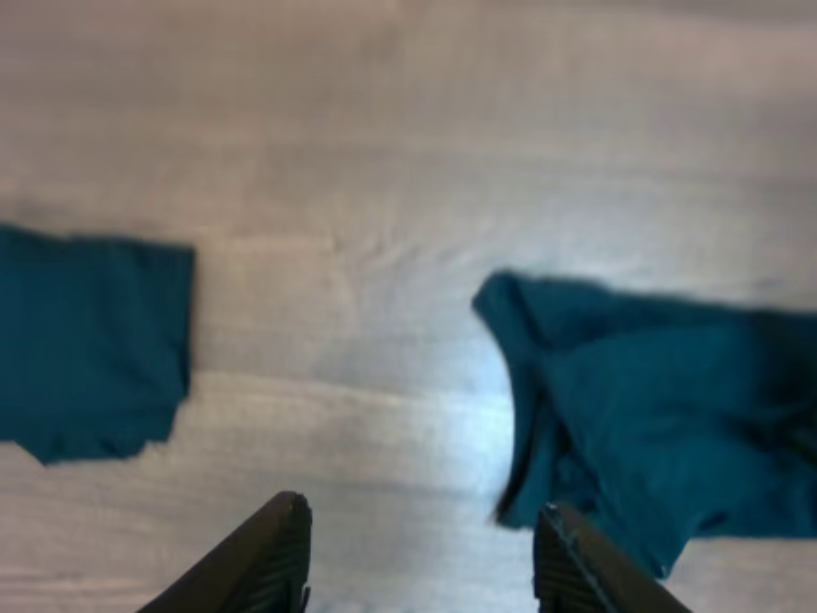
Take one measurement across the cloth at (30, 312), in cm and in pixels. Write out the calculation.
True span ≈ 15.7 cm
Edges: (15, 440), (40, 235)
Span in pixels = √((40 - 15)² + (440 - 235)²) = 207 px
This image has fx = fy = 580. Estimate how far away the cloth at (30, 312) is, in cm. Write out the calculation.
Distance = focal length × true span / span in pixels = 580 × 15.7 / 207 = 44.0 cm
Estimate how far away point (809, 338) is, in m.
0.46
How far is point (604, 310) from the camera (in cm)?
46.6
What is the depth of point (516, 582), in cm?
43.4
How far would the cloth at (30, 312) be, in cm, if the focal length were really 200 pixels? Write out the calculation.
Distance = focal length × true span / span in pixels = 200 × 15.7 / 207 = 15.2 cm
